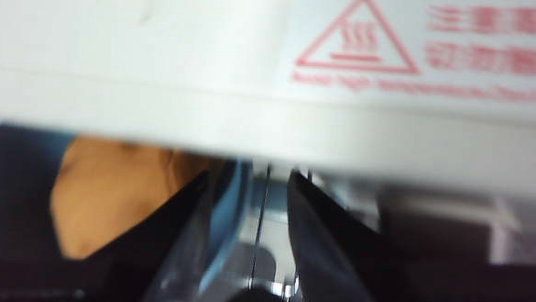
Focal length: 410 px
How far away from the fingertips is the potato located at (106, 195) (centimeters)? Return JSON.
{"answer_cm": 6.0}
